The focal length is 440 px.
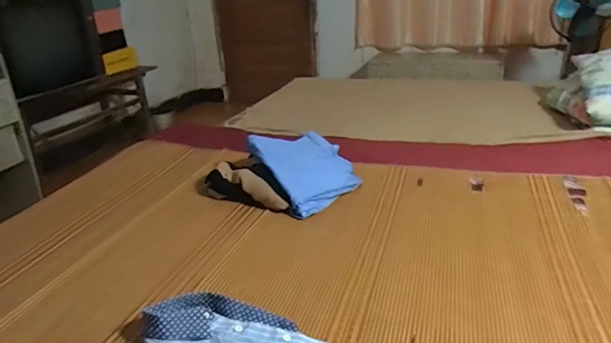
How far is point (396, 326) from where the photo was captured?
2.283 feet

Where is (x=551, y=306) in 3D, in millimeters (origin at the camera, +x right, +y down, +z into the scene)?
(402, 220, 722)

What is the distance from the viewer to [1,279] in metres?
0.851

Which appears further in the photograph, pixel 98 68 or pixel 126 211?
pixel 98 68

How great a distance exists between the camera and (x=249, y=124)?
171.1 cm

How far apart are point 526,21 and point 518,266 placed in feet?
6.944

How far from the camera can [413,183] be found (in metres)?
1.148

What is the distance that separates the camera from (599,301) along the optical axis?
2.383 feet

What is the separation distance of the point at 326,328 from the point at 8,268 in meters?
0.649

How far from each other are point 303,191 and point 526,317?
1.729ft

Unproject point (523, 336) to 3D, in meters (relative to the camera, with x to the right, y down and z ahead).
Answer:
(0.332, 0.252, 0.674)

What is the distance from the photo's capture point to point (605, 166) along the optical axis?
1165 mm

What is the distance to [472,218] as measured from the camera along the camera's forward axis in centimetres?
98.0

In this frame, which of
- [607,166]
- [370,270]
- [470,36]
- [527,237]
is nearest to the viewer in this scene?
[370,270]

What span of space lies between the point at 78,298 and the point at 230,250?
0.279 metres

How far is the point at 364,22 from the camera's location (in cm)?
263.0

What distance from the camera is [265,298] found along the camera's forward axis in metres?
0.754

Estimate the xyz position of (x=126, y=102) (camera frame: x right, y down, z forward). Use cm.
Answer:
(-110.6, -42.2, 270.4)

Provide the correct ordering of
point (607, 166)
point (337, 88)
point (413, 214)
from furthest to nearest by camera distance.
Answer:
1. point (337, 88)
2. point (607, 166)
3. point (413, 214)

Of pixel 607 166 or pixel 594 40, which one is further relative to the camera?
pixel 594 40

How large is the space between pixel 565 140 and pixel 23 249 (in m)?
1.457

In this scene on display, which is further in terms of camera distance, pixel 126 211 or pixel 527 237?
pixel 126 211

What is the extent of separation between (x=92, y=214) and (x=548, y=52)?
2.550 metres
